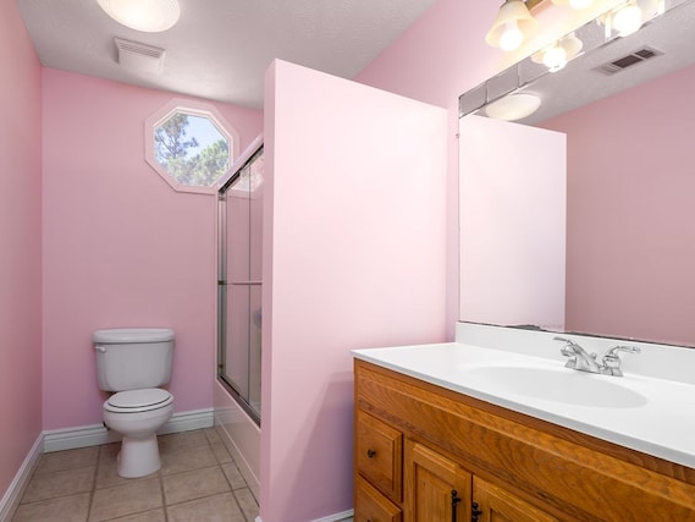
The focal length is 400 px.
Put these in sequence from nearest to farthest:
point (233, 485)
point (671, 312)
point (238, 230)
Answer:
point (671, 312) < point (233, 485) < point (238, 230)

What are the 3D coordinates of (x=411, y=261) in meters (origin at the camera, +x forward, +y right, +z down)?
(1.88, 0.30, 0.00)

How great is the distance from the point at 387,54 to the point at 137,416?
2520 millimetres

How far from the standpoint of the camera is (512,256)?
5.56ft

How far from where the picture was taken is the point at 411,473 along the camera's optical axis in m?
1.23

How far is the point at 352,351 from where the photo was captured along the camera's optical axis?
5.16ft

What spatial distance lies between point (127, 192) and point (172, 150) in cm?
47

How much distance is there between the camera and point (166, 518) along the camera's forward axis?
1.86 meters

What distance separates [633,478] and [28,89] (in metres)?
3.12

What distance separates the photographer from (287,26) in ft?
7.23

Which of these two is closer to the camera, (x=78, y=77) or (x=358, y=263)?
(x=358, y=263)

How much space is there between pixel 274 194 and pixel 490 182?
96 centimetres

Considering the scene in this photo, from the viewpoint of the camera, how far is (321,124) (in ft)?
5.43

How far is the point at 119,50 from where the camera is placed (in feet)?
7.76

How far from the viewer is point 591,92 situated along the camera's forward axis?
1381mm

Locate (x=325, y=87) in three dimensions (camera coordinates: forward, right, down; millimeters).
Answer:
(1661, -91, -720)

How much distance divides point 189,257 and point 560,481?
8.96 ft

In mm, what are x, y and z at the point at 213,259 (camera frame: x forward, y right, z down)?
(3036, -1023, -9)

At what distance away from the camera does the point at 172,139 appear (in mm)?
3042

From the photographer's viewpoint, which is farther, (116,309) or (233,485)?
(116,309)

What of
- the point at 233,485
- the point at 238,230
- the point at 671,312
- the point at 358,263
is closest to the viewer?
the point at 671,312

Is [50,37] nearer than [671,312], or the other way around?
[671,312]

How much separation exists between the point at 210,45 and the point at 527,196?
6.51 ft
